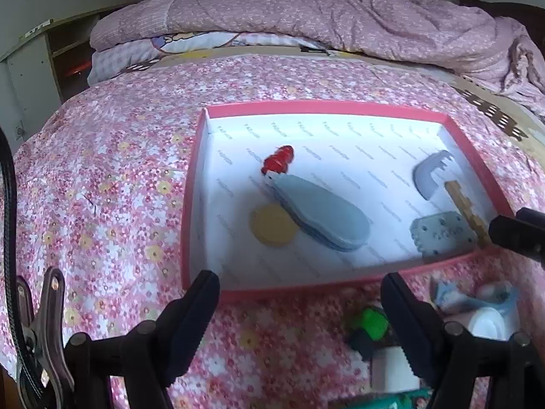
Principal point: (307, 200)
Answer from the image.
Input: What is the position of the round biscuit-like disc in inches, measured from the camera along the axes x right, y down, z forward?
Output: [-0.7, 0.5, 7.1]
